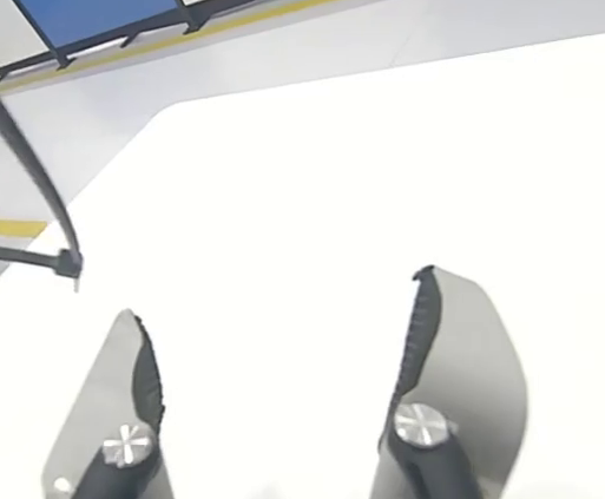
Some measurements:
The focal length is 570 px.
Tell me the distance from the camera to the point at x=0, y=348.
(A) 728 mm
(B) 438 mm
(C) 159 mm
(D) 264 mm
(B) 438 mm
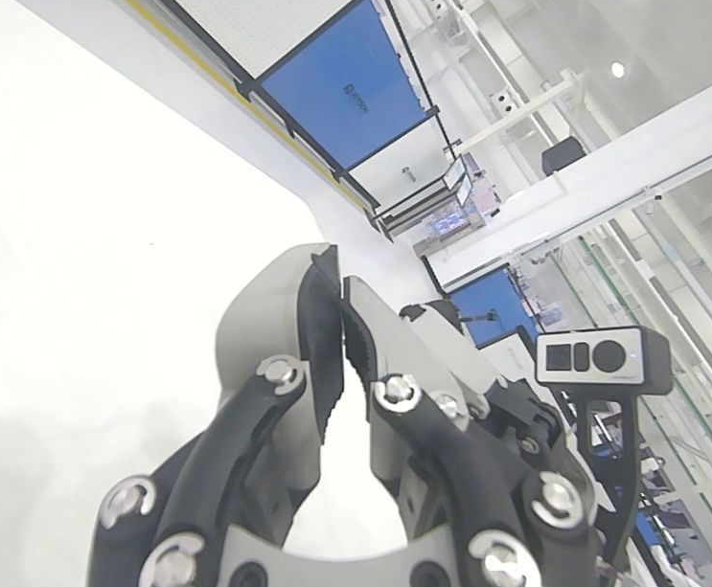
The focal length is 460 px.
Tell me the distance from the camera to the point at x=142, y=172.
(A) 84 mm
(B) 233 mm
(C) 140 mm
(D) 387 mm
(D) 387 mm
